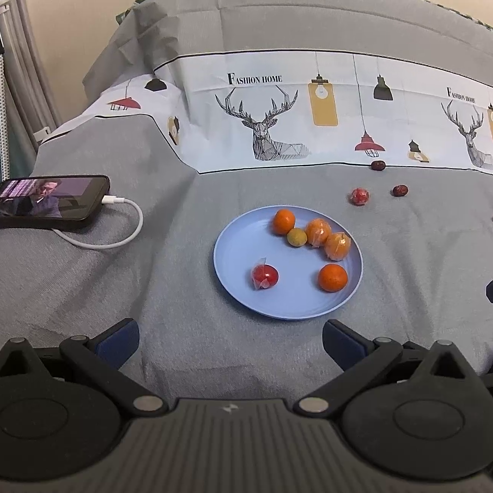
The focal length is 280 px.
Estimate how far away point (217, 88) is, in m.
0.56
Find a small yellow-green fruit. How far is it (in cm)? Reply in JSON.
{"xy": [295, 237], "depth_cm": 38.7}
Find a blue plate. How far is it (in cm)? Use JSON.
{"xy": [240, 265], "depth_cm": 37.4}
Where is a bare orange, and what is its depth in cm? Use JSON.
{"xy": [283, 221], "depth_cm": 39.9}
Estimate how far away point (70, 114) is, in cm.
79.6
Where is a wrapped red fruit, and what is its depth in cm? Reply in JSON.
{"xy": [264, 275], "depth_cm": 34.0}
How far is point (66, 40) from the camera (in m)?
0.60
